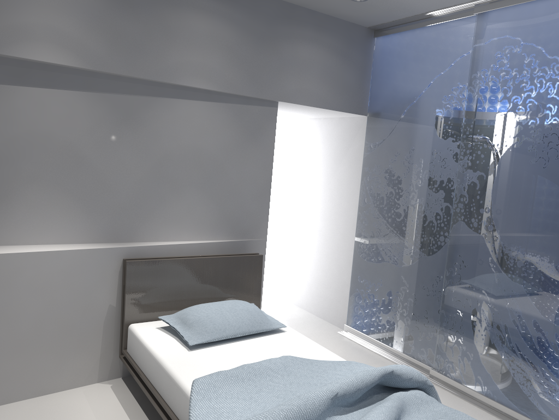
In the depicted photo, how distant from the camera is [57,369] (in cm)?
299

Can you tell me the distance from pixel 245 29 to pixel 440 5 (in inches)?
55.9

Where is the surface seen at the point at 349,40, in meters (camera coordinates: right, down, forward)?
(0.60, -1.44, 4.11)

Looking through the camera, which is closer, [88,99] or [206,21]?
[88,99]

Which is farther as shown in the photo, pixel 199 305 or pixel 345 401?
pixel 199 305

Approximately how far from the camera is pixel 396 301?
4015 millimetres

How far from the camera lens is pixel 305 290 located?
5095 mm

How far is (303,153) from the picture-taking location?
16.9ft

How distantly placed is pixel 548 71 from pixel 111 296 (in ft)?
10.2

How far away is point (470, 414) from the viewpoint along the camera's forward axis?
3.18m

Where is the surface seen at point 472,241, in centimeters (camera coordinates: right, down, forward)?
(135, 22, 340)

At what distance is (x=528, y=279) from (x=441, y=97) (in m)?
1.46

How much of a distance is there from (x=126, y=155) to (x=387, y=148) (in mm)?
2134

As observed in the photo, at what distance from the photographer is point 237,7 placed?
3.47m

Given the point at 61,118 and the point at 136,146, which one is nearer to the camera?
the point at 61,118

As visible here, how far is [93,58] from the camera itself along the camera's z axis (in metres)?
2.97

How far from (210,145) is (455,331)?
7.33 ft

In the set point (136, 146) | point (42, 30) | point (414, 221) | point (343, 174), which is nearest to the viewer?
point (42, 30)

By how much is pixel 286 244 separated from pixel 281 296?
60 cm

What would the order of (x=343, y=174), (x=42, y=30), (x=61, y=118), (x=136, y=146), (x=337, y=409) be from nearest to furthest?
(x=337, y=409) → (x=42, y=30) → (x=61, y=118) → (x=136, y=146) → (x=343, y=174)

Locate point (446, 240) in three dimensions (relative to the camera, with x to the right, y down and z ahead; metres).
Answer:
(1.24, 0.23, 3.61)

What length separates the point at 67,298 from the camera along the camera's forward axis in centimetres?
298

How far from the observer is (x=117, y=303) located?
10.5ft
